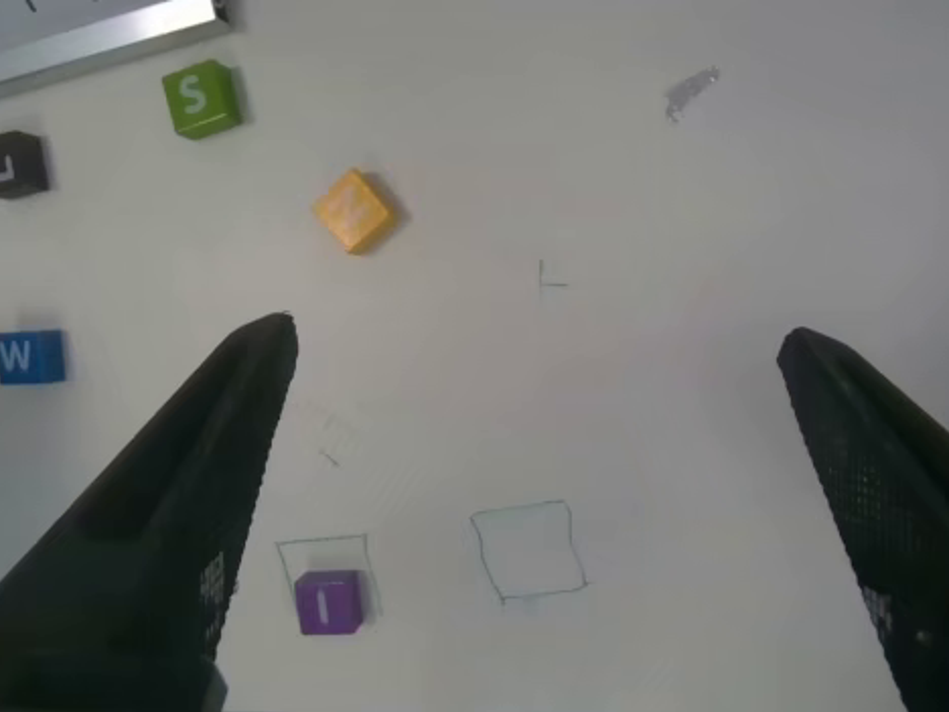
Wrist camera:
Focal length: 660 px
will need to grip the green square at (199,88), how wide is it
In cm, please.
3.3 centimeters
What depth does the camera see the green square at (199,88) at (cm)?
32.2 centimeters
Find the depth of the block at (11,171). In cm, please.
34.5 centimeters
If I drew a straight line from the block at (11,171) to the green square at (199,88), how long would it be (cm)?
11.8 centimeters
